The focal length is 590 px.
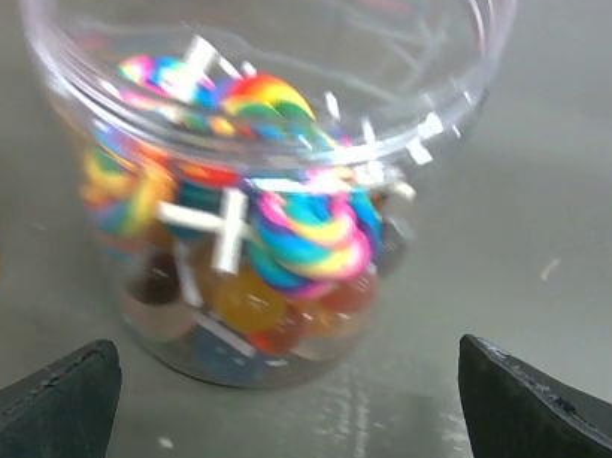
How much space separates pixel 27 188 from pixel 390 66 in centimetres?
14.6

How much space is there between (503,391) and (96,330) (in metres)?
0.109

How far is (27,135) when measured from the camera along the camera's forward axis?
0.199 meters

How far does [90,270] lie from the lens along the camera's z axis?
172mm

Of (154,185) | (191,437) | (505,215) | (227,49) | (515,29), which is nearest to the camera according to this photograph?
(154,185)

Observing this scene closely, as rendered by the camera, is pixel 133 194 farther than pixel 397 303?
No

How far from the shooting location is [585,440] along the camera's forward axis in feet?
0.274

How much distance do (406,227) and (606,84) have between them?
4.87 inches

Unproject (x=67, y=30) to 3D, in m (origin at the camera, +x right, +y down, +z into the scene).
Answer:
(-0.094, -0.078, 0.231)

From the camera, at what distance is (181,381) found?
15.6cm

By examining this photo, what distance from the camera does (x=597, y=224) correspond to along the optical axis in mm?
207

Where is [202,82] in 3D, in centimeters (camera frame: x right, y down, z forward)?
(-2.1, -2.9, 11.9)

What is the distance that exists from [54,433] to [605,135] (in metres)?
0.222

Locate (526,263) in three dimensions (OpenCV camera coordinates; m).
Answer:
(0.072, 0.012, 0.194)

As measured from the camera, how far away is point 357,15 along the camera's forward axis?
25.9cm

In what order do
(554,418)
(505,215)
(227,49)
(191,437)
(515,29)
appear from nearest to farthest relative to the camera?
1. (554,418)
2. (191,437)
3. (505,215)
4. (227,49)
5. (515,29)

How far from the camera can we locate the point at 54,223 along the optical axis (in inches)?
7.09

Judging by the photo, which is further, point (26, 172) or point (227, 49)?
point (227, 49)

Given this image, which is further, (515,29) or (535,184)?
(515,29)

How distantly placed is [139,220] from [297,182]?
0.116ft

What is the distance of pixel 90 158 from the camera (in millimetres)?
126

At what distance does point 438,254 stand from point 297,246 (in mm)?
91

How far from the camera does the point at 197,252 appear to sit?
0.117 meters
